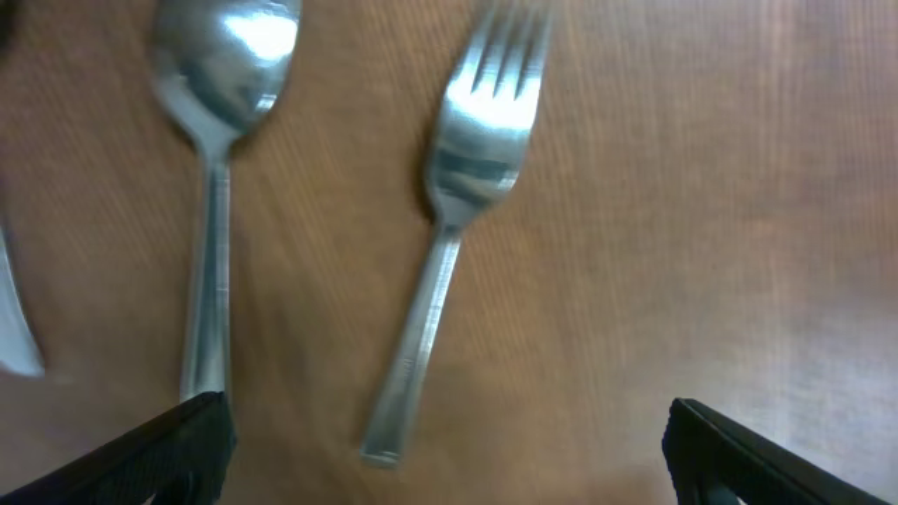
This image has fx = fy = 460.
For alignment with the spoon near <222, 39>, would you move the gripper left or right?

left

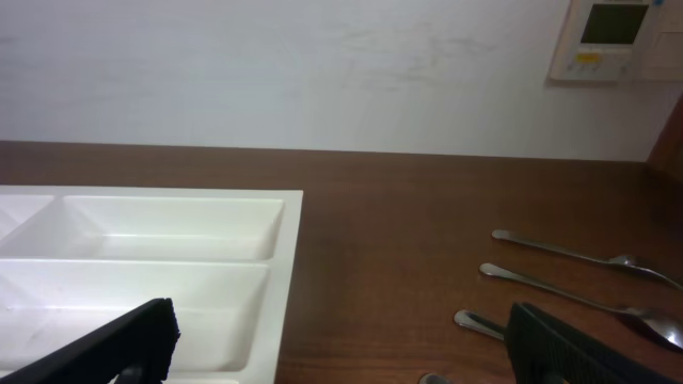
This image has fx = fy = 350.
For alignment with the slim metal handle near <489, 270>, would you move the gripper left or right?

right

